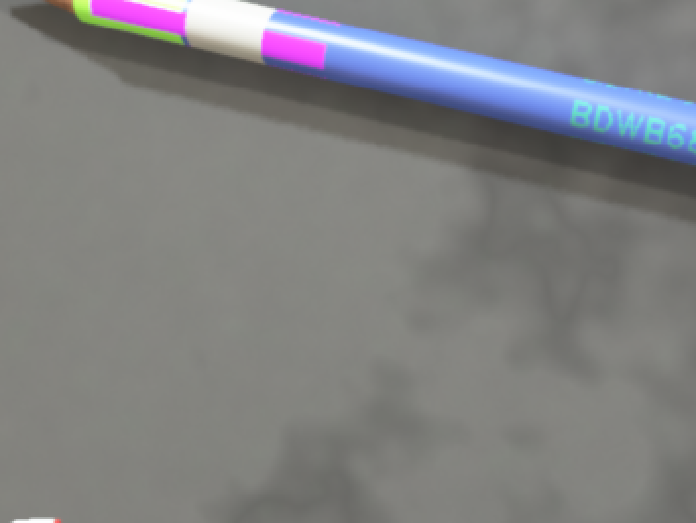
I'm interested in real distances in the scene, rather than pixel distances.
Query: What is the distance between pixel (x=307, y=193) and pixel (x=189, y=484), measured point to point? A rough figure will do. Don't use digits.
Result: five centimetres
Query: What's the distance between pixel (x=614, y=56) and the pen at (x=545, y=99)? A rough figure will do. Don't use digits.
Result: one centimetre
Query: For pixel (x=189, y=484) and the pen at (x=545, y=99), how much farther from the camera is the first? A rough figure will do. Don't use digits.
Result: three centimetres
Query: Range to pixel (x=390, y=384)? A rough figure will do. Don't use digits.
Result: seventeen centimetres
